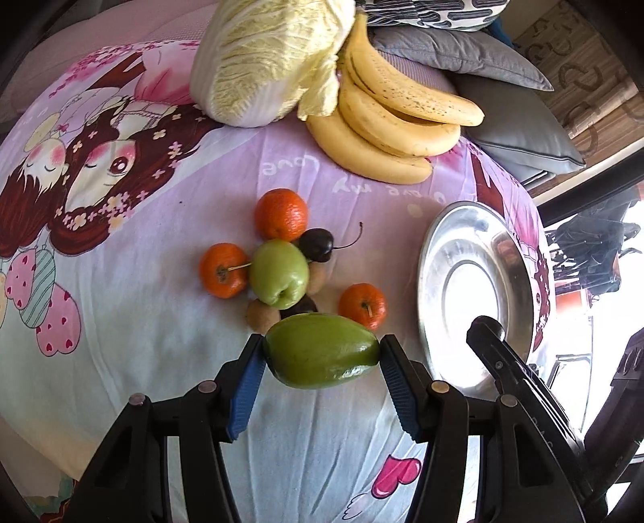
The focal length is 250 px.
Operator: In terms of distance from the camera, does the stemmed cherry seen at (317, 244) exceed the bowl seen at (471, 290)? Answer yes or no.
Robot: no
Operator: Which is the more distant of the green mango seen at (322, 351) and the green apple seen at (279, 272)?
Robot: the green apple
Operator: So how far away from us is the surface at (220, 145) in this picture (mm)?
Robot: 186 millimetres
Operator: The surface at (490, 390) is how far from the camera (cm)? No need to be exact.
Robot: 21 centimetres
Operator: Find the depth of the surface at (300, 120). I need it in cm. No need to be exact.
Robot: 22 centimetres
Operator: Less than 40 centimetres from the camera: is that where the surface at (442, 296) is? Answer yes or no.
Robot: yes
